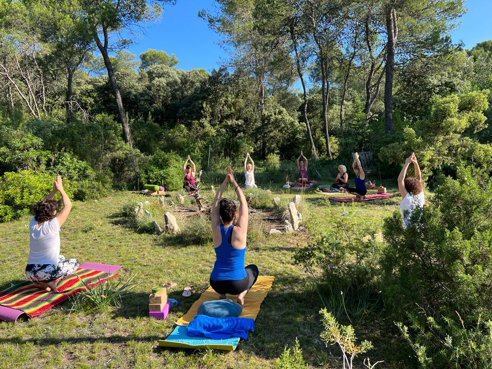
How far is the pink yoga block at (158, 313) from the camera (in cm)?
328.1
